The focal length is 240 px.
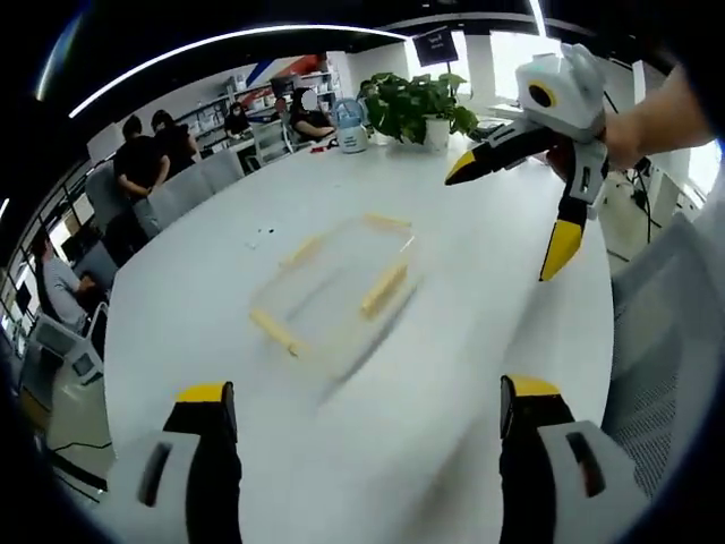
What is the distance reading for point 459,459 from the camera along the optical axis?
14.2cm

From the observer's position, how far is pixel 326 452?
16.4cm

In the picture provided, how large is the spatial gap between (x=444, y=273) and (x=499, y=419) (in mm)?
190

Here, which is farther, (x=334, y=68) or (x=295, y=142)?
(x=334, y=68)

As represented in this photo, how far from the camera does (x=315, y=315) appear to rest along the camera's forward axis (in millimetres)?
281

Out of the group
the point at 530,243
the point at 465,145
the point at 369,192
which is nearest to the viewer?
the point at 530,243

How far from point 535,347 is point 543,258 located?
0.155m

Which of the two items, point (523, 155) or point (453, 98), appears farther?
point (453, 98)

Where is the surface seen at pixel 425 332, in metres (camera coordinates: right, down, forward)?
(0.060, 0.064, 0.242)

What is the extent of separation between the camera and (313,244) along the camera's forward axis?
27.3 centimetres

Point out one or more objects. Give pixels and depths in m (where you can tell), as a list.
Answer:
- clear food container (334, 287)
- round worktop (193, 306): 0.330 m

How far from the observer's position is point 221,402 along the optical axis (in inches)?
2.92

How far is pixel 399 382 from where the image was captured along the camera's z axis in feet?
0.679

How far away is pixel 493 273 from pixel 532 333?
99mm

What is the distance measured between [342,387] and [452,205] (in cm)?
36.3

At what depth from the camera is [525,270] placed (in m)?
0.277

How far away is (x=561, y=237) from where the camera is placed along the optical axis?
130mm

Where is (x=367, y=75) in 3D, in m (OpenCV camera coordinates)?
(-0.013, -4.934, 4.562)
